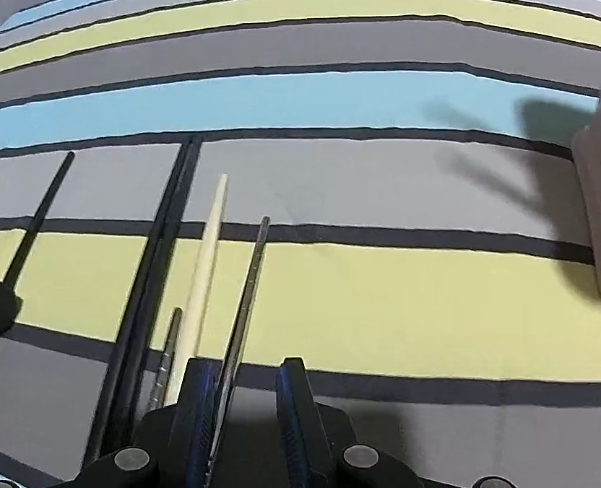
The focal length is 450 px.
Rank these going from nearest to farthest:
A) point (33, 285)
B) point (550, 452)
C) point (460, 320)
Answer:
point (550, 452) < point (460, 320) < point (33, 285)

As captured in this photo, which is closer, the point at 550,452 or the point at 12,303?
the point at 550,452

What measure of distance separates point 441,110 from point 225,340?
136 millimetres

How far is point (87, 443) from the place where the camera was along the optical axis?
119 mm

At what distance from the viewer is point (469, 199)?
0.515ft

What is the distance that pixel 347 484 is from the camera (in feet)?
0.239

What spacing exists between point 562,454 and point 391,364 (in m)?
0.061

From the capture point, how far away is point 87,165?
0.196 meters

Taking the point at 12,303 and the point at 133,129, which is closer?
the point at 12,303

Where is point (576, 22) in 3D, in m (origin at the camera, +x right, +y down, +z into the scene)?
(0.195, -0.151, 0.234)

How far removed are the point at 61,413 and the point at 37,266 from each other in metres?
0.069

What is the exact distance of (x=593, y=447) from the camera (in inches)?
3.99

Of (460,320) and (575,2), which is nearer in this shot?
(460,320)

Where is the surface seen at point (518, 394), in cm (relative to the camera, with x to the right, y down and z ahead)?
(6.6, 4.3, 11.5)

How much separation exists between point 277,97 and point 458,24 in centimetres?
12.8

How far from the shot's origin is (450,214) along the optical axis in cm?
15.4

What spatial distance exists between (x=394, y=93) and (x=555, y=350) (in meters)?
0.132

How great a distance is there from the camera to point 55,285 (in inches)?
6.17

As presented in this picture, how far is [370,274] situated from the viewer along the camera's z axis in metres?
0.144

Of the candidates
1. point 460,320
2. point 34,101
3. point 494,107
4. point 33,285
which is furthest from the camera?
point 34,101

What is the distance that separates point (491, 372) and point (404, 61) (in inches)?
6.27

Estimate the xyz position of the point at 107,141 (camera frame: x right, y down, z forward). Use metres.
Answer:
(-0.095, -0.053, 0.204)

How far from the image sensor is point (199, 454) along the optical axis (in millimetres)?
78
